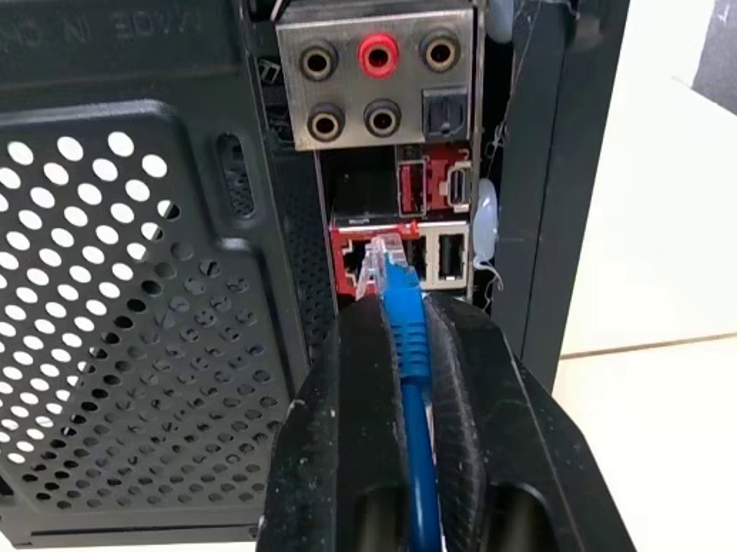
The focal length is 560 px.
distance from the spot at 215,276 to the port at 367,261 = 36mm
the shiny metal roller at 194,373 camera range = not visible
